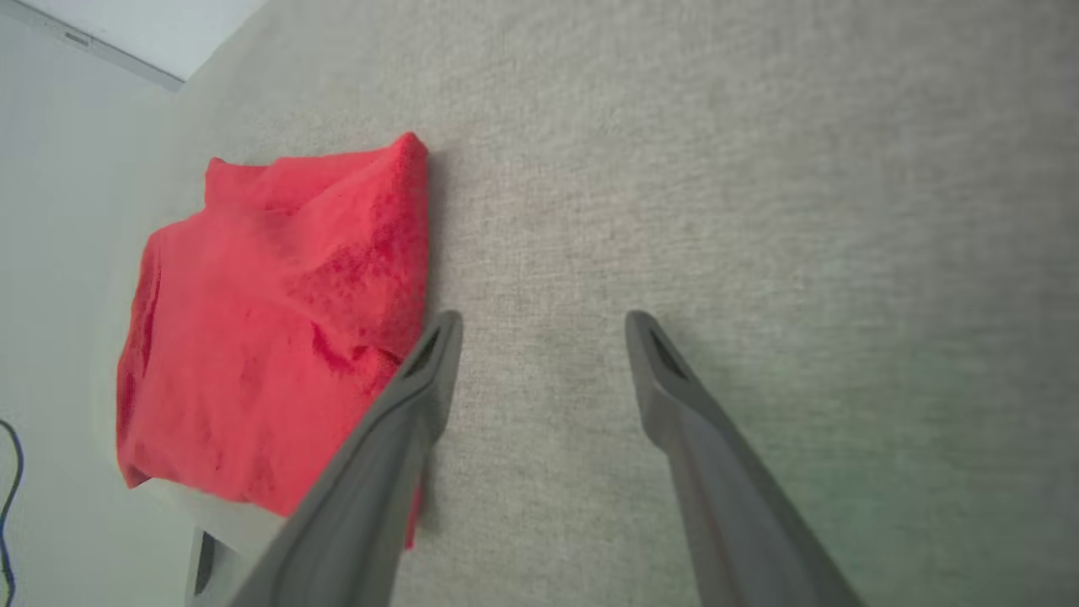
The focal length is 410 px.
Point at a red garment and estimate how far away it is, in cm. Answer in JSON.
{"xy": [279, 302], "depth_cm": 15.6}
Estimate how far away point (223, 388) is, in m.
0.17
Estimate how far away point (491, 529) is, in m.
0.14
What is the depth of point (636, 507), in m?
0.11
